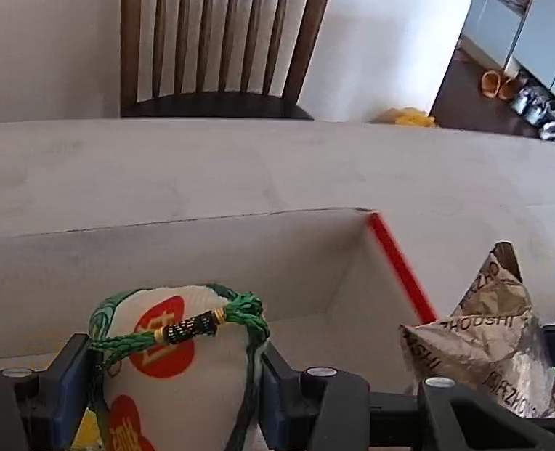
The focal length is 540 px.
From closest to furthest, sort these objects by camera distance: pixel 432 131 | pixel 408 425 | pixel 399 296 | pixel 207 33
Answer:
pixel 408 425 < pixel 399 296 < pixel 432 131 < pixel 207 33

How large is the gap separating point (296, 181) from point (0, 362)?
0.320 metres

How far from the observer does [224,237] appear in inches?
12.47

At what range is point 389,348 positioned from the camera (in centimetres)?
33.5

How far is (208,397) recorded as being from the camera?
118 millimetres

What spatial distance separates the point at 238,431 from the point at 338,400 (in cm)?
3.6

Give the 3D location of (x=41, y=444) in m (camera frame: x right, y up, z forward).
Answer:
(-0.043, -0.042, 0.090)

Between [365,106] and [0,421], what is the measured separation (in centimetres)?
153.3

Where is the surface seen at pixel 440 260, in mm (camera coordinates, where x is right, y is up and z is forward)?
(156, -33, 499)

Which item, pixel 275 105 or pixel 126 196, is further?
pixel 275 105

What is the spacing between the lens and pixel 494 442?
0.085m

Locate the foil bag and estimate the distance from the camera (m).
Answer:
[487,343], 0.179 m

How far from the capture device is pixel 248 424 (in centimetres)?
12.1

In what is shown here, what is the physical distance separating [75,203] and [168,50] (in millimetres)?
767

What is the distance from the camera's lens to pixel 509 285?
0.673ft

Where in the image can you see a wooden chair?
(226, 24)

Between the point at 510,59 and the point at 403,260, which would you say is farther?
the point at 510,59

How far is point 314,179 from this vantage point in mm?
536

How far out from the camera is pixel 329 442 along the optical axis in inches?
3.09

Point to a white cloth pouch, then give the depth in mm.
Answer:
(175, 387), 117 mm
